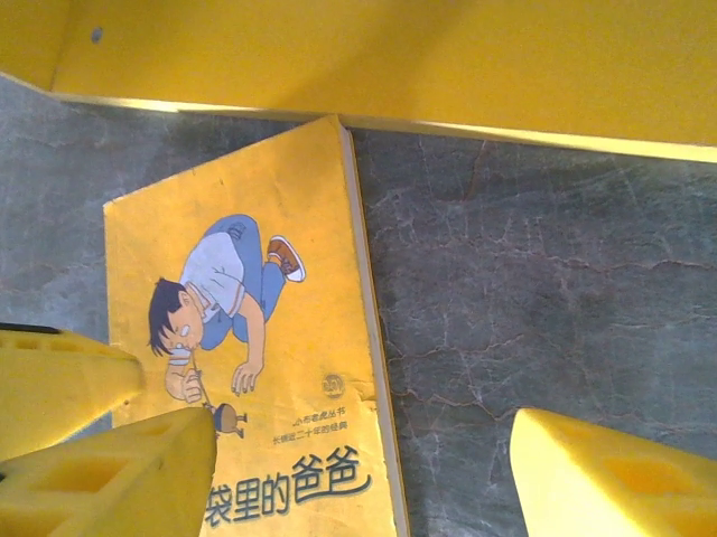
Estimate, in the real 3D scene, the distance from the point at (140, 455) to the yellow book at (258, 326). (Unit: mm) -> ~114 mm
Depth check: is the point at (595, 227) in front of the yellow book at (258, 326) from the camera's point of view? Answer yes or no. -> yes
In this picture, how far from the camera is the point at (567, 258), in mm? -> ~151 mm
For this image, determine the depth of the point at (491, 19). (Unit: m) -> ~0.158 m
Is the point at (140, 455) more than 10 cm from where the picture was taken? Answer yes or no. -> no
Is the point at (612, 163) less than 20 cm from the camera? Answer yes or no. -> yes
